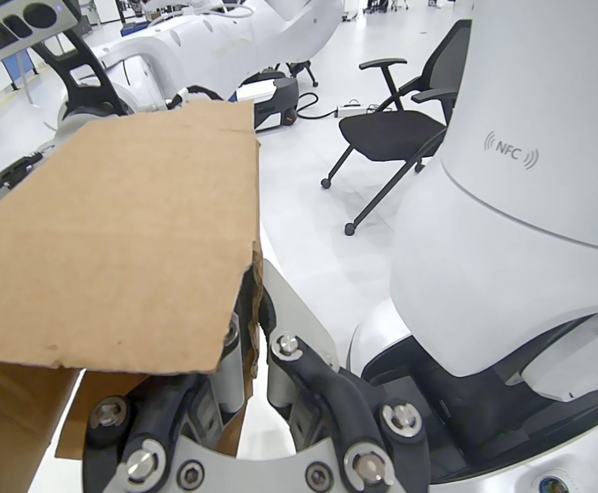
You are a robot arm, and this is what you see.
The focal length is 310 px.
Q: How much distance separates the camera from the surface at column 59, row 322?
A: 5.7 cm
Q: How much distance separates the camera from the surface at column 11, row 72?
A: 417.4 cm
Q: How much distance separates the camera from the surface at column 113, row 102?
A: 24.1 cm
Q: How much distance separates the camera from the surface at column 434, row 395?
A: 74.2 cm
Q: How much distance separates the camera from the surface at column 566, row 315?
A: 22.9 cm
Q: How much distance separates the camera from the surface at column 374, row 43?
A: 464.6 cm
